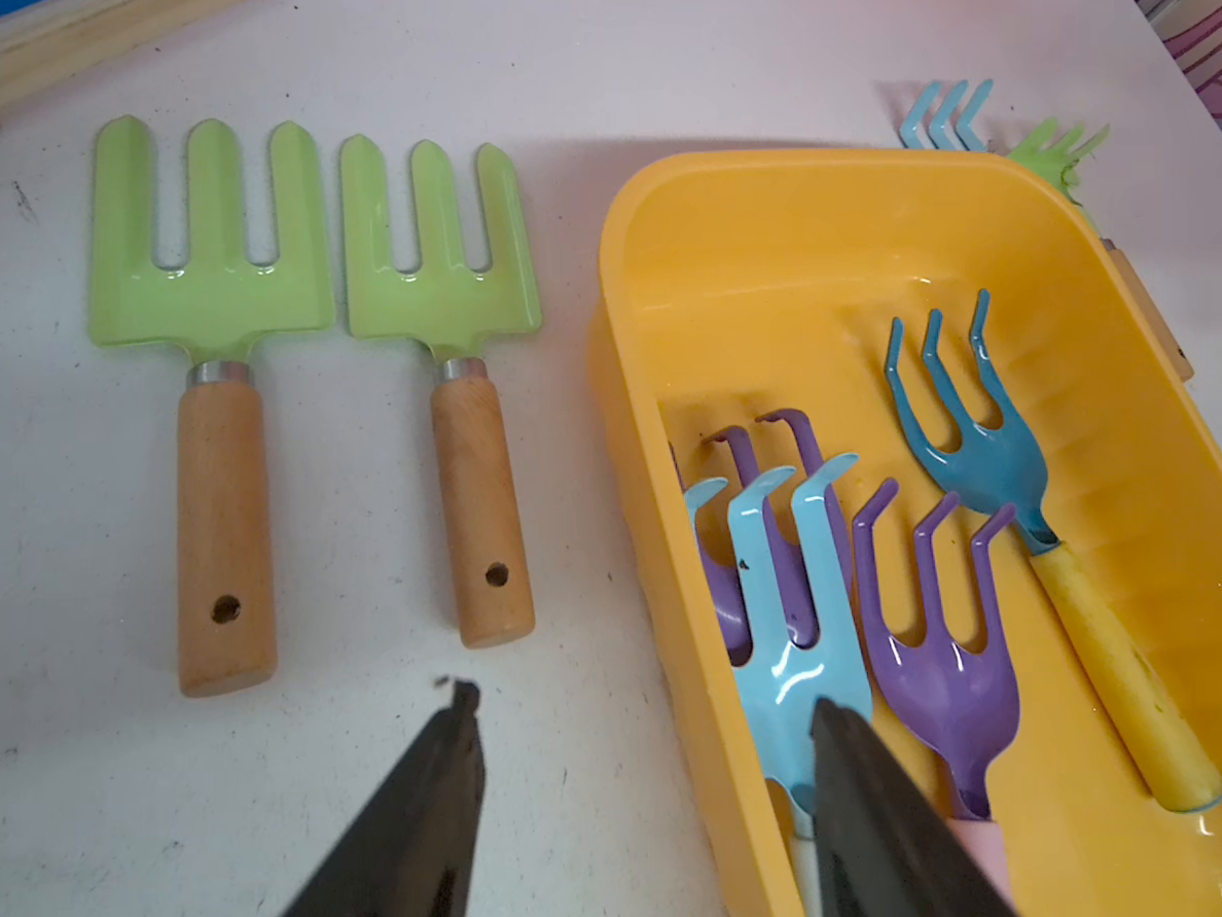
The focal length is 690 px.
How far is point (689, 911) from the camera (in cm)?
20.8
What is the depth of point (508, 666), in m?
0.218
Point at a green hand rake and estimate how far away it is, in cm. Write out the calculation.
Position in the image: (209, 305)
Edge pixels: (202, 695), (216, 120)
Span in the image = √((216 - 202)² + (695 - 120)²) = 575 px
Physical span ≈ 18.5 cm
Distance = focal length · physical span / span in the image = 690 · 18.5 / 575 = 22.2 cm
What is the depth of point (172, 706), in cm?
18.5
